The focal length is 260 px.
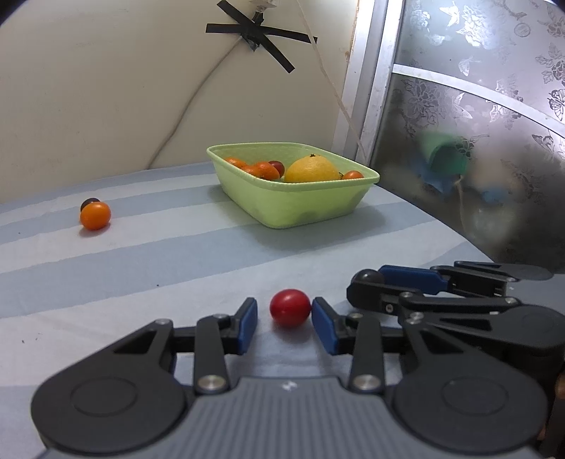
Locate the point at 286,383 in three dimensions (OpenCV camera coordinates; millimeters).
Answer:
(-1, 37, 62)

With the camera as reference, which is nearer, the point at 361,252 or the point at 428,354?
the point at 428,354

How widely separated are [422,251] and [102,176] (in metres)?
0.492

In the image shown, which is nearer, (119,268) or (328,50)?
(119,268)

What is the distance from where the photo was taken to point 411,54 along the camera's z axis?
41.4 cm

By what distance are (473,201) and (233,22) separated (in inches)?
21.68

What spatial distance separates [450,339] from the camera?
7.5cm

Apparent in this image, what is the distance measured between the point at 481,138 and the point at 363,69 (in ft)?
0.972

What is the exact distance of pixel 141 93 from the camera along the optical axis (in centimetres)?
32.4

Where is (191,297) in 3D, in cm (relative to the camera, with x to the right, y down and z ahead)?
(-6.7, 3.7, 16.9)

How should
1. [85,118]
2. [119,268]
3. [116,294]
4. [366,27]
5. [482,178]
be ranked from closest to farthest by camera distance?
[116,294] < [119,268] < [85,118] < [482,178] < [366,27]

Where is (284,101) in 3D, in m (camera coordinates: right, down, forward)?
(-0.011, -0.287, 0.480)

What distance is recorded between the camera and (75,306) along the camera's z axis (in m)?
0.136

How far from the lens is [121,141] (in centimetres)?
34.8

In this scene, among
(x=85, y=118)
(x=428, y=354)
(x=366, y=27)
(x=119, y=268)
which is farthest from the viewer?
(x=366, y=27)

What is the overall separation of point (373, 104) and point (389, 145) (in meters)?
0.105

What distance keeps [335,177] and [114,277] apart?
240 mm

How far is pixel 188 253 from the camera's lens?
8.16 inches

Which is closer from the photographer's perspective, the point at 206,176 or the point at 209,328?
the point at 209,328

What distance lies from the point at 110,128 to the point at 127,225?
9.07 inches

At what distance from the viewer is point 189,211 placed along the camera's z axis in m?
0.268

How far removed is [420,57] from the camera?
0.400 metres

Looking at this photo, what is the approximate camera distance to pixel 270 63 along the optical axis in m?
0.416
